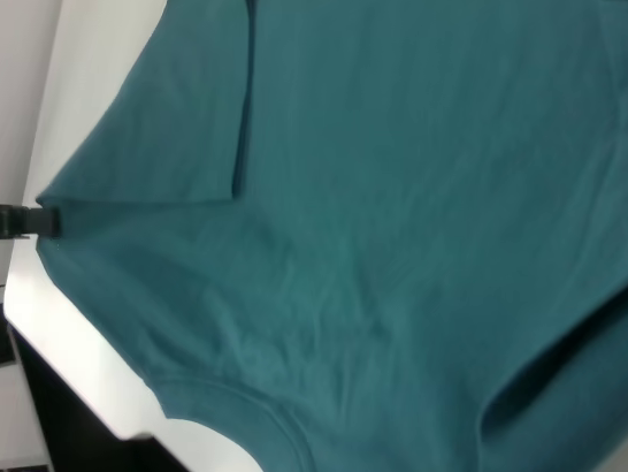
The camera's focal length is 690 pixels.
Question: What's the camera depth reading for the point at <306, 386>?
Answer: 355 mm

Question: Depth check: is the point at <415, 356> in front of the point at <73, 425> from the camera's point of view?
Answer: yes

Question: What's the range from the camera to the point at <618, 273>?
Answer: 235 mm

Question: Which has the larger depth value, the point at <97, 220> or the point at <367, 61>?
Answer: the point at <97, 220>

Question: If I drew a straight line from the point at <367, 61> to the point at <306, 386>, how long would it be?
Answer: 170 mm

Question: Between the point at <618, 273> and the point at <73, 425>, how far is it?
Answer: 615 mm

